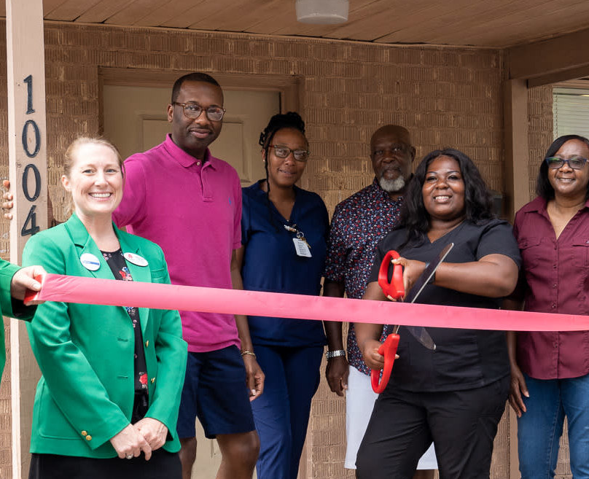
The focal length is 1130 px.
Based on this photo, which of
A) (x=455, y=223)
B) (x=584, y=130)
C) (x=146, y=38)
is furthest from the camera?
(x=584, y=130)

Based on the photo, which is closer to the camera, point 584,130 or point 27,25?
point 27,25

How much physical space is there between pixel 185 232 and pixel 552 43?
3.32 meters

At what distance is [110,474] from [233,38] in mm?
3705

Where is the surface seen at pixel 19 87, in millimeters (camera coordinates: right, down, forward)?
(-933, -511, 3882)

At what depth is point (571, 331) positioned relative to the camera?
4.71 m

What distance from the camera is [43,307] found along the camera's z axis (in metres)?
3.32

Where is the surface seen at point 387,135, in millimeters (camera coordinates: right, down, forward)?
(433, -479, 5314)

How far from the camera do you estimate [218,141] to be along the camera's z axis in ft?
21.8

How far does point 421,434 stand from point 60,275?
5.88 feet

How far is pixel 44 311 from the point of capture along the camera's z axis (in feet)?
10.9

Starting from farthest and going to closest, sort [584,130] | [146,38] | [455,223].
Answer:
[584,130], [146,38], [455,223]

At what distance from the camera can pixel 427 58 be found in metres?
7.09

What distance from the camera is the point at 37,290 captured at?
3259 millimetres

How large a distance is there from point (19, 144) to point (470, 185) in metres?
1.81

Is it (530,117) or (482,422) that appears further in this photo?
(530,117)

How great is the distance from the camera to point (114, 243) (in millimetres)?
3639

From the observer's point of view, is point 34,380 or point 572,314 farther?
point 572,314

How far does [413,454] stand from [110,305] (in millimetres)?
1667

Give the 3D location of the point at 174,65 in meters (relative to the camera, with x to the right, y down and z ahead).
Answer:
(-0.67, -0.97, 6.45)

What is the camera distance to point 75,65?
6193mm

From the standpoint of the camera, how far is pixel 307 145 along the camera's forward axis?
5.22m

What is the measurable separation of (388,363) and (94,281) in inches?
56.0
